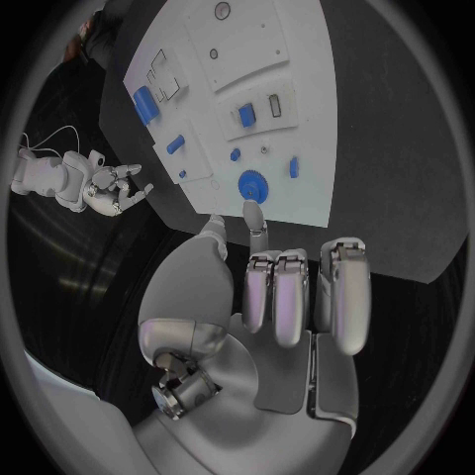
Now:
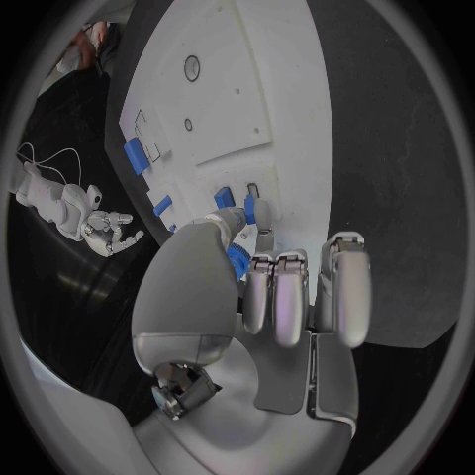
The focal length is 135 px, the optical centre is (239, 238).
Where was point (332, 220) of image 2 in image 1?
[339, 124]
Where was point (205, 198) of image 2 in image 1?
[224, 124]
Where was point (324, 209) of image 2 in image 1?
[332, 113]
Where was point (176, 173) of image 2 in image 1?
[191, 109]
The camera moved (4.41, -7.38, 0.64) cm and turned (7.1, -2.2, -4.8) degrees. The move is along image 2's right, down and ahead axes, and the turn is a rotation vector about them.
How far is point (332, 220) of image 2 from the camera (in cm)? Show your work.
In image 1: (339, 124)
Lens distortion: too large to triangulate
Depth by eye ≈ 12.0 cm
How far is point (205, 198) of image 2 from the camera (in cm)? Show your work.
In image 1: (224, 124)
Lens distortion: too large to triangulate
Depth by eye ≈ 18.9 cm
